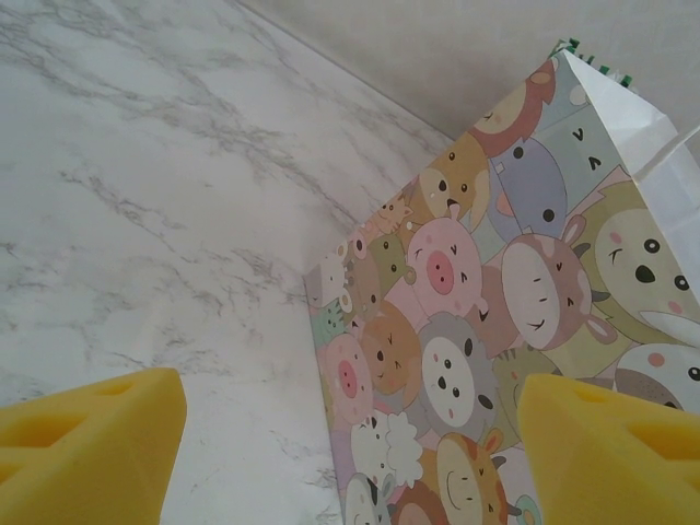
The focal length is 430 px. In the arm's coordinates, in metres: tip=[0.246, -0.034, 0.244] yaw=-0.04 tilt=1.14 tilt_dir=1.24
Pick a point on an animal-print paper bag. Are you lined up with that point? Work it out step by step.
Animal-print paper bag: at (492, 328)
Going straight down, the gripper lands at: (154, 470)
Error right in the image ~ 0.122 m
Error up in the image ~ 0.063 m
Image right, in the arm's axes = (cos(yaw), sin(yaw)) = (cos(-0.04), sin(-0.04)) = (0.999, -0.040)
Image up, in the arm's axes = (-sin(yaw), cos(yaw)) = (0.040, 0.999)
Move = error right * image right + error up * image up = 0.122 * (0.999, -0.040) + 0.063 * (0.040, 0.999) = (0.124, 0.058) m
New position = tip + move = (0.246, -0.034) + (0.124, 0.058) = (0.370, 0.024) m
Distance to move = sqrt(0.124**2 + 0.058**2) = 0.137 m
Lined up (within 0.02 m)? 0.137 >= 0.02, so no
